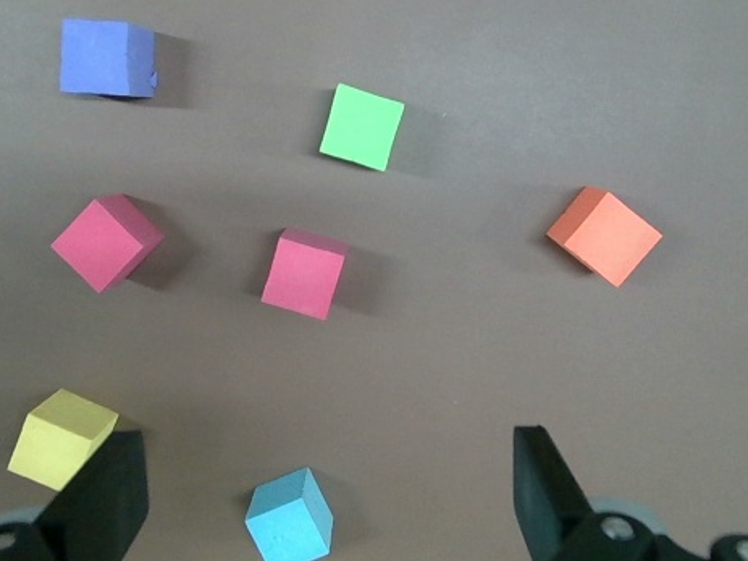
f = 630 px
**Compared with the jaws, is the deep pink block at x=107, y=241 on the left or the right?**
left

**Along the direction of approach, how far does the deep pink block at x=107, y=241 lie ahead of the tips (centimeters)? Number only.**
38.2

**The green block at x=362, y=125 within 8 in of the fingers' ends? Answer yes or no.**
no

